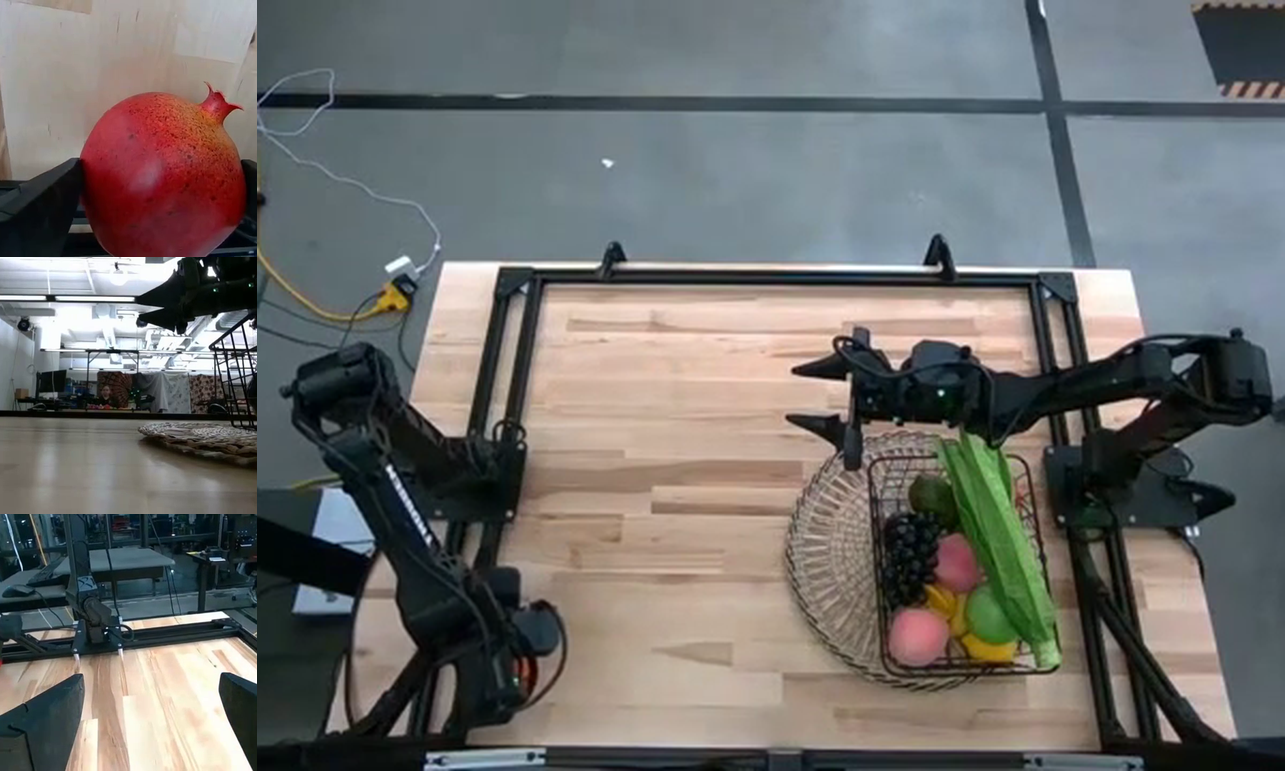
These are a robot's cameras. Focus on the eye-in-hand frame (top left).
Operator: Quick one: depth of the red pomegranate located at column 164, row 178? Tell me briefly.
Robot: It's about 7.8 cm away.
Operator: Give the horizontal offset in the image from the fingertips to the red pomegranate located at column 164, row 178. Tell me briefly.
Robot: 0.3 cm to the left, approximately.
